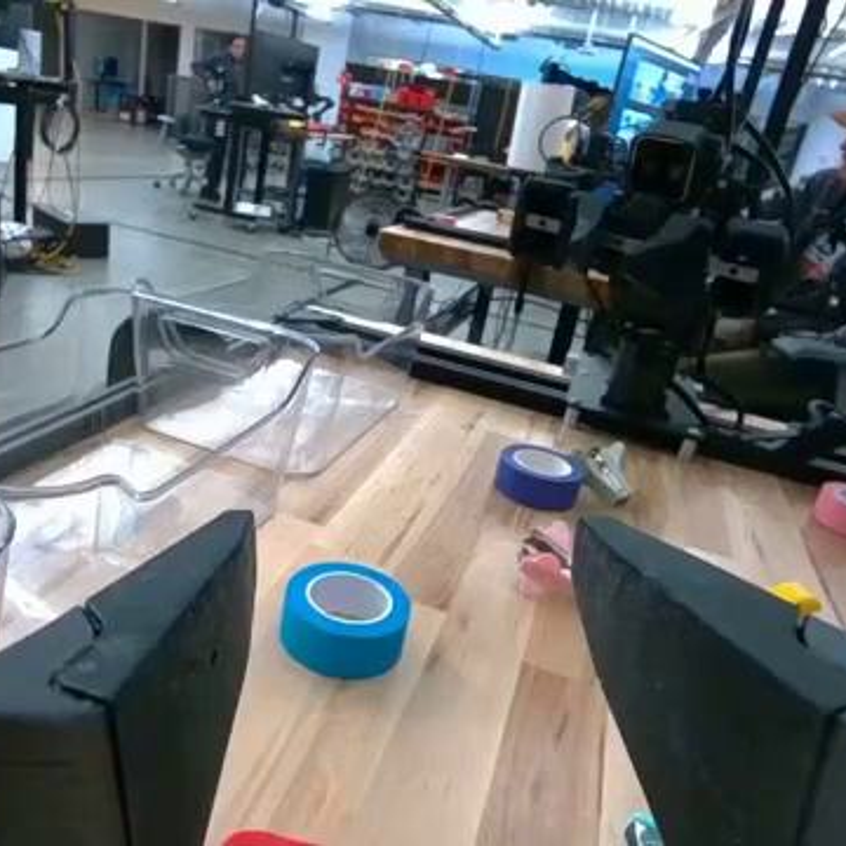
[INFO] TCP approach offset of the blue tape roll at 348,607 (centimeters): 22
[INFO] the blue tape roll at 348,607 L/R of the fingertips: left
